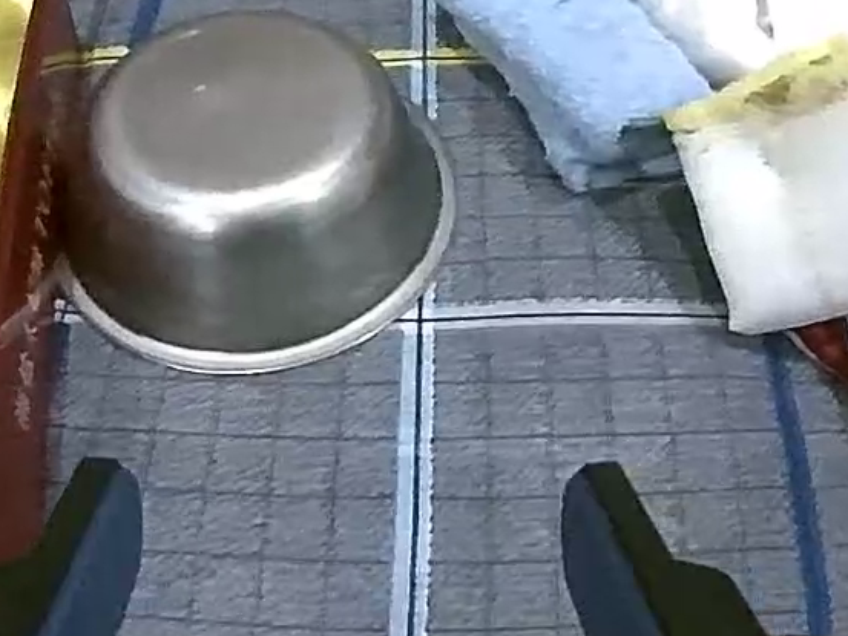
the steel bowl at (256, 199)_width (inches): 5
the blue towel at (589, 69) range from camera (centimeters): 27
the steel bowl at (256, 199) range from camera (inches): 10
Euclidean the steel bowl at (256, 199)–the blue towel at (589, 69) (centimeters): 11
